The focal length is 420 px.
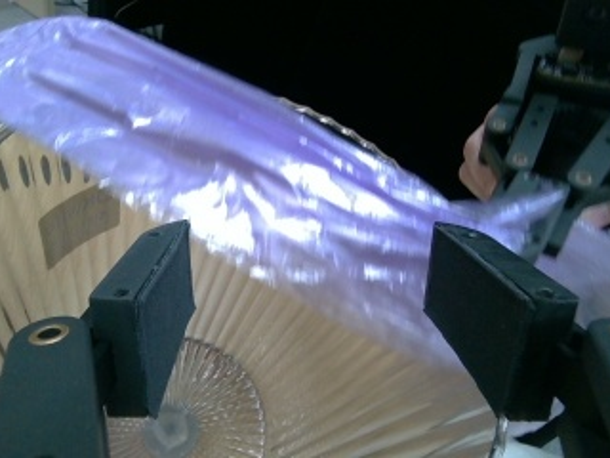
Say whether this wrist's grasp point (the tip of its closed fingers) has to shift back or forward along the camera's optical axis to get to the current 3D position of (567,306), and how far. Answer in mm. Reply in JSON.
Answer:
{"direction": "back", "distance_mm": 52}

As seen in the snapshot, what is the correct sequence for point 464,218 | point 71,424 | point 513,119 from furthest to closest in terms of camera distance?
point 513,119, point 464,218, point 71,424

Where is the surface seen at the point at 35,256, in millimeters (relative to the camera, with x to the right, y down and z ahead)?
(-120, 12, 174)

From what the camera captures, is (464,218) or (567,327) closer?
(567,327)

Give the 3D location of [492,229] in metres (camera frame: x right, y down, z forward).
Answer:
(0.063, 0.000, 0.144)

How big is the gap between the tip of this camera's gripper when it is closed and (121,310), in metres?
0.062

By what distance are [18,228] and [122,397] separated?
0.443ft

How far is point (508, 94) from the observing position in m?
0.187

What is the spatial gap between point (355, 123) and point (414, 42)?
0.281 meters

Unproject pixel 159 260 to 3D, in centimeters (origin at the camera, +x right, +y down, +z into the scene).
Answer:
(-2.6, 0.6, 7.2)

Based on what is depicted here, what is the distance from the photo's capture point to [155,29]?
1.532m

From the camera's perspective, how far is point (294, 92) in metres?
1.324

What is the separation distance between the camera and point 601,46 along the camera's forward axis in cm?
18.5

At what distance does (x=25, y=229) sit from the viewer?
165 millimetres

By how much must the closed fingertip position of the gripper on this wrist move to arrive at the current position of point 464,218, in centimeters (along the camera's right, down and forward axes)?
(5.5, -1.1, 3.6)

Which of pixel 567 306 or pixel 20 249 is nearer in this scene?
pixel 567 306

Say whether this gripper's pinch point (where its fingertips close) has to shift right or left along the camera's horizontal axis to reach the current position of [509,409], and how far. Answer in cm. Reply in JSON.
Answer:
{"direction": "right", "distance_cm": 3.2}

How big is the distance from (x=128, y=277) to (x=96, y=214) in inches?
6.38

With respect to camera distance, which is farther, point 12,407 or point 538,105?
point 538,105

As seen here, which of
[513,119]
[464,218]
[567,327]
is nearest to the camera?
[567,327]

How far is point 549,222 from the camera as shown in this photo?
0.148 meters

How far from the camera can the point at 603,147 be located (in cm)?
16.6

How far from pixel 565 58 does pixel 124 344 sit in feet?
0.704

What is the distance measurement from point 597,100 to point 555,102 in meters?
0.015

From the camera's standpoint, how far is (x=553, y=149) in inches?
7.82

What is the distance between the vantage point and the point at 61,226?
18.7cm

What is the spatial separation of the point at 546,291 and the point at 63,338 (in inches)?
2.74
